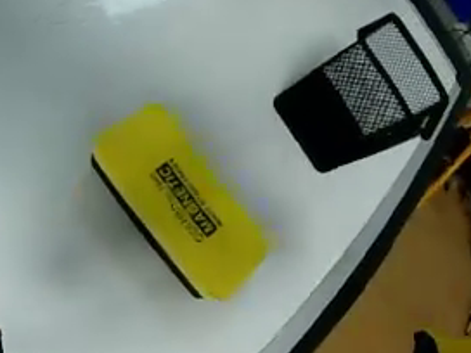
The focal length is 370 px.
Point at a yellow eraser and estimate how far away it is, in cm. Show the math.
Position in the image: (186, 211)
Edge pixels: (119, 121), (242, 284)
Apparent span = √((242 - 119)² + (284 - 121)²) = 204 px
True span ≈ 11.1 cm
Distance = focal length × true span / apparent span = 370 × 11.1 / 204 = 20.1 cm
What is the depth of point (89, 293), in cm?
18.4
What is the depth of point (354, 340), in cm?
123.2
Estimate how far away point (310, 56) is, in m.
0.31
